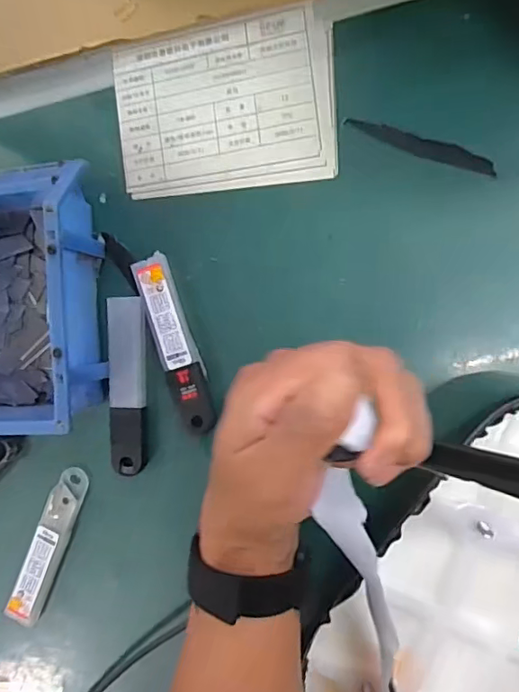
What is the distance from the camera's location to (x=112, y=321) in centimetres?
38.1

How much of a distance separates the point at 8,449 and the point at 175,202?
22.5 cm

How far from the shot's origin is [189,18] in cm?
37.0

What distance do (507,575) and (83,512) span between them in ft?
0.96

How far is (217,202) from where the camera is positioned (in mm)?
382

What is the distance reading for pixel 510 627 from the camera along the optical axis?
32.1cm

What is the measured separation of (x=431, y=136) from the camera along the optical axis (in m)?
0.36

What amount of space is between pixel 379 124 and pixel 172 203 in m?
0.15

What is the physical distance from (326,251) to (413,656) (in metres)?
0.26

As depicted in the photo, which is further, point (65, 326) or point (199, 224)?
point (199, 224)

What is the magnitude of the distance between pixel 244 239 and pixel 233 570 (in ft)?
0.72

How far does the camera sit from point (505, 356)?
36.5cm

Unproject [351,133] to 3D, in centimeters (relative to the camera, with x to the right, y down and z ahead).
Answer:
(6.1, -14.3, 36.9)

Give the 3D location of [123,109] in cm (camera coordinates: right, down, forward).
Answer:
(-9.9, -17.1, 38.6)

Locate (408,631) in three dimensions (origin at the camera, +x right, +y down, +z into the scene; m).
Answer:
(0.087, 0.167, 0.324)

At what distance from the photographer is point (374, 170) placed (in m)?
0.37

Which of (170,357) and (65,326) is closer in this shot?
(65,326)

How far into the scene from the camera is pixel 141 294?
378 mm

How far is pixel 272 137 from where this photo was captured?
37.6cm

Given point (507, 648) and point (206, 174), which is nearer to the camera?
point (507, 648)

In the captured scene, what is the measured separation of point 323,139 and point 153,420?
0.758 feet
